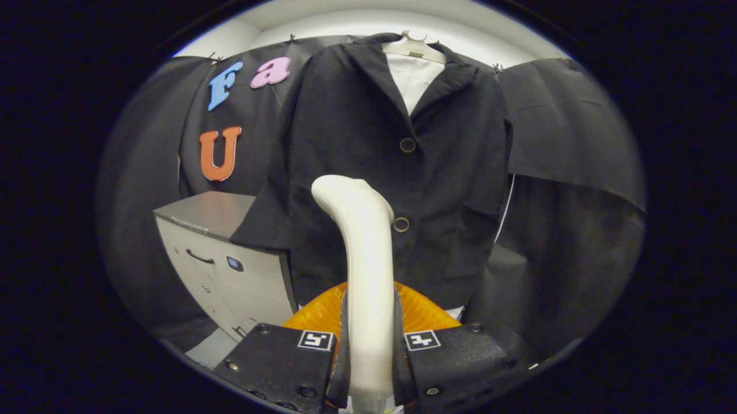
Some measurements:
Pixel (526, 157) is more remote from the camera than pixel (422, 181) by 285mm.
Looking through the camera, pixel (451, 160) is about 264mm away.
Given pixel (421, 334) and pixel (324, 218), the farther one from the lens is pixel (324, 218).
Between pixel (289, 233) and pixel (370, 307), the nearer to the camera turns out to be pixel (370, 307).
